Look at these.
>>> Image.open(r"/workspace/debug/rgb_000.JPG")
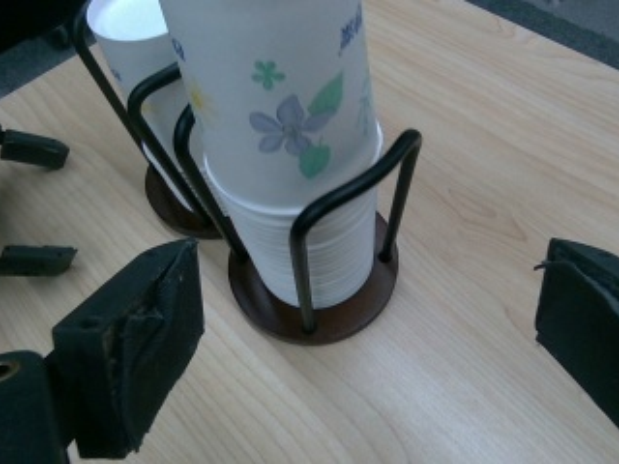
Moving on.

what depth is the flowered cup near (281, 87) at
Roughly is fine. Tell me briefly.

Roughly 0.12 m from the viewpoint.

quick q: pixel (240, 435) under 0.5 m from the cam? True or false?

true

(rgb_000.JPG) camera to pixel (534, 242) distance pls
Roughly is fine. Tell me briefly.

Around 0.27 m.

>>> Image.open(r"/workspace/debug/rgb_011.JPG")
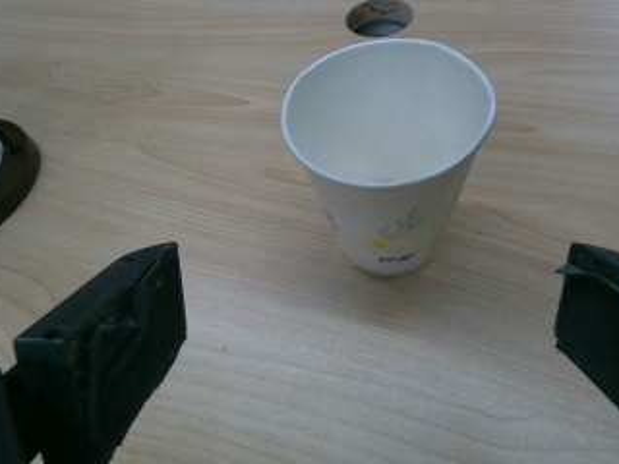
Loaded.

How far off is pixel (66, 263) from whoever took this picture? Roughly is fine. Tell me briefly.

Roughly 0.24 m.

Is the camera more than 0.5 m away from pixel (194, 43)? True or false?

false

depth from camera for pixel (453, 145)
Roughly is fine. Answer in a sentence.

Pixel (453, 145) sits about 0.17 m away.

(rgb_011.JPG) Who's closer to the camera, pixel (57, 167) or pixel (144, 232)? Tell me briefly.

Closer: pixel (144, 232)

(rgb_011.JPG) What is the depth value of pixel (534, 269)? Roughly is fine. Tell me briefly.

0.18 m from the camera.

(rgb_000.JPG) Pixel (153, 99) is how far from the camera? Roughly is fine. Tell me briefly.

Close to 0.20 m.

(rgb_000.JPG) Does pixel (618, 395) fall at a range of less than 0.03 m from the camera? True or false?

false

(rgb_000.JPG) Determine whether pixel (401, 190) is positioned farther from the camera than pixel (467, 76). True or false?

false

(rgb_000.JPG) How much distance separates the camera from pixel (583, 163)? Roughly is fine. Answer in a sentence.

It's roughly 0.29 m from the lens.

